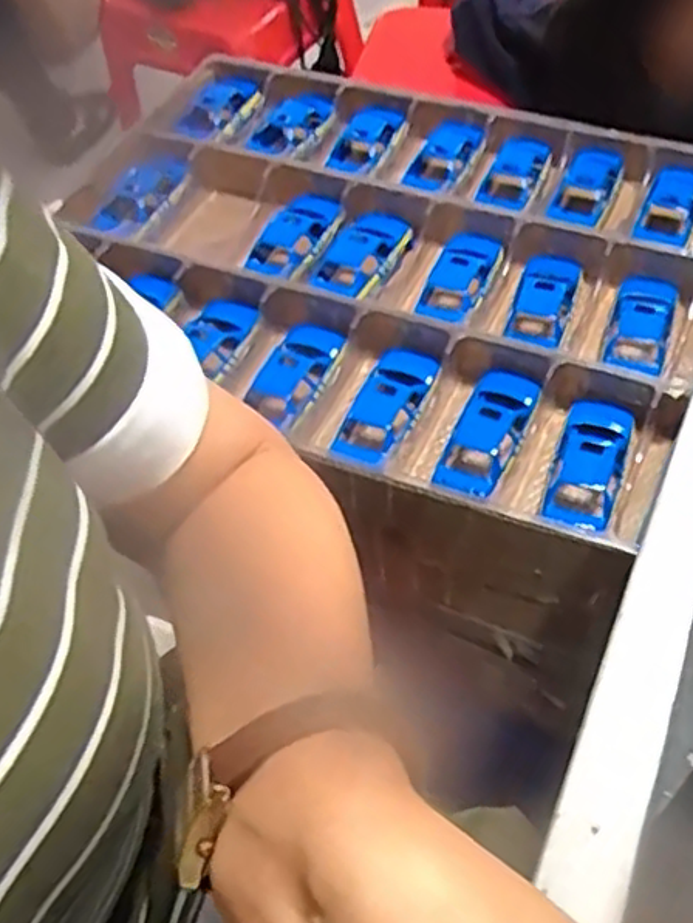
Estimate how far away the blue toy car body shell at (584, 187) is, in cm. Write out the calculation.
Edges: (603, 148), (569, 224)
True size ~ 7.8 cm
Size in the image = sqrt((603 - 569)**2 + (224 - 148)**2) = 83 px
Focal length ~ 870 px
Depth = focal length * true size / size in the image = 870 * 7.8 / 83 = 81.8 cm
